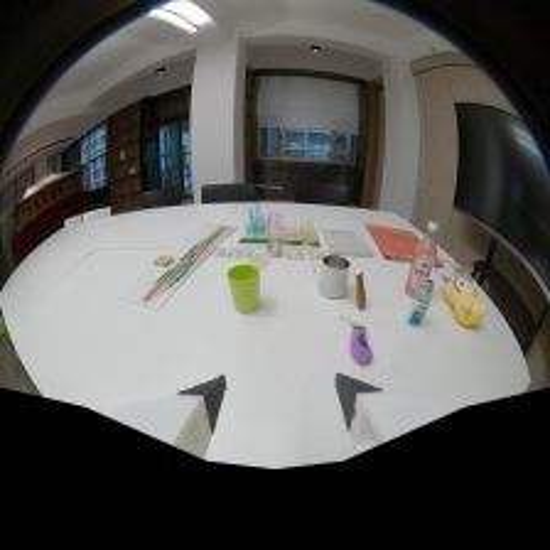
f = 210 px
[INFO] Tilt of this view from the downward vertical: 58°
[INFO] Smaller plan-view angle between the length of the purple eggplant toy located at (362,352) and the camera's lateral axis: 88°
